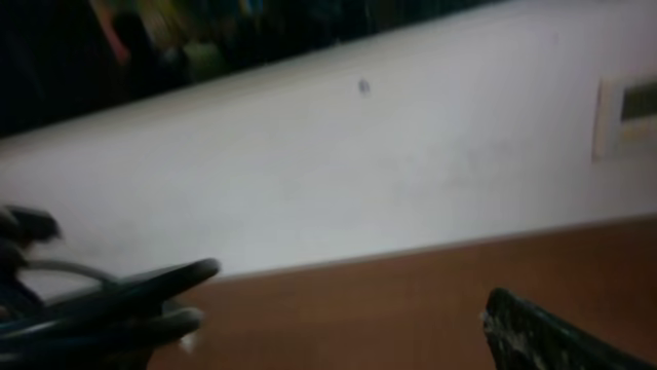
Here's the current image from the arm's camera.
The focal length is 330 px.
3D dist pixel (191, 253) to pixel (74, 69) ... 0.407 meters
nearest to cam (pixel (130, 173)|pixel (488, 26)) ... Pixel (488, 26)
camera-to-pixel (191, 253) distance ... 0.709 meters
pixel (413, 163) observed depth ... 0.575 meters
